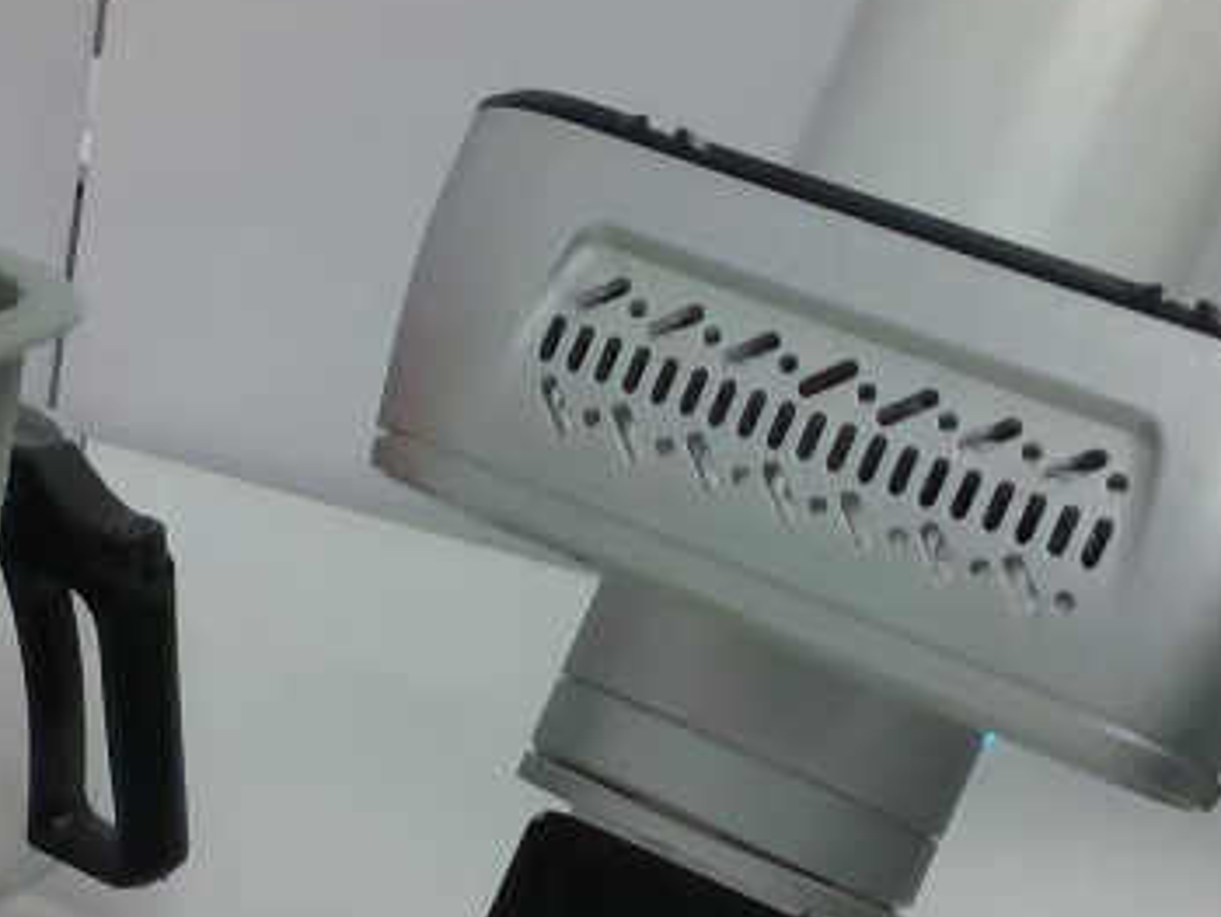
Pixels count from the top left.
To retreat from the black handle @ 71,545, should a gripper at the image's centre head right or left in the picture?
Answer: right
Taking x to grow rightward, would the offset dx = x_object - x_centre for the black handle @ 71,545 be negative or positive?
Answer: negative
